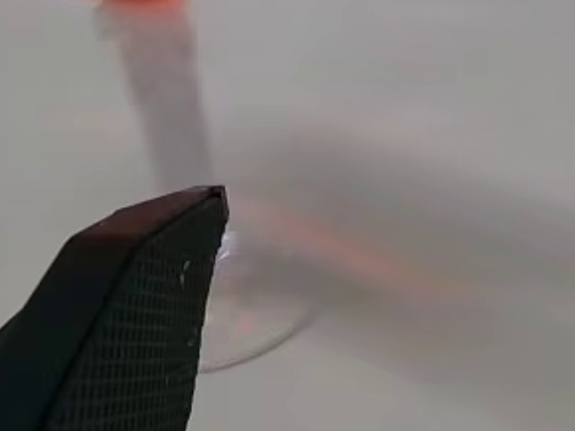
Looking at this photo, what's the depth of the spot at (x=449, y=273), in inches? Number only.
8.6

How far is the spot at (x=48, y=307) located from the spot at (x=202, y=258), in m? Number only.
0.028

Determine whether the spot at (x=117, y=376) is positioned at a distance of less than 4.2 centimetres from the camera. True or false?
False.

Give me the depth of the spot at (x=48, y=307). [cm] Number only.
7.1

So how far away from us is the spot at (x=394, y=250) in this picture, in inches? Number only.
9.0

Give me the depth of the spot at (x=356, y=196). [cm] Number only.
24.5

